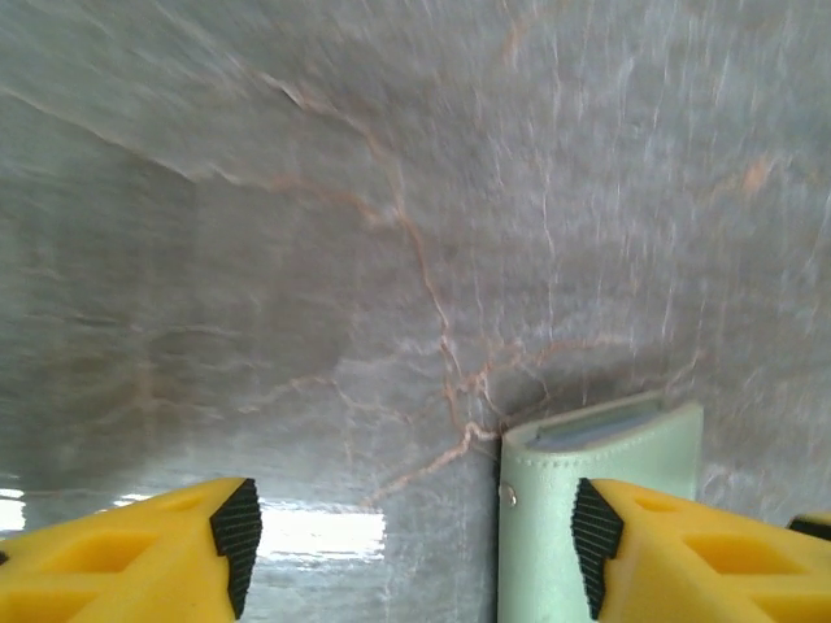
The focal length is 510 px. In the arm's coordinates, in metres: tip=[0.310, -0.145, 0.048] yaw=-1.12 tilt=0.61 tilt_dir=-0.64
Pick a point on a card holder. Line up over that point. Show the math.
Card holder: pixel (632, 440)
Spot straight below the gripper: (336, 431)
Gap right in the image ≈ 0.082 m
Gap up in the image ≈ -0.014 m
Image right, in the arm's axes = (cos(yaw), sin(yaw)) = (cos(-1.12), sin(-1.12)) = (0.436, -0.900)
Image up, in the arm's axes = (-sin(yaw), cos(yaw)) = (0.900, 0.436)
Move = gap right × image right + gap up × image up = 0.082 × (0.436, -0.900) + (-0.014) × (0.900, 0.436) = (0.023, -0.080) m
Target = tip + move = (0.310, -0.145) + (0.023, -0.080) = (0.333, -0.225) m
Distance to move = √(0.023² + (-0.080)²) = 0.083 m
Already lined up (within 0.02 m)? 0.083 ≥ 0.02, so no
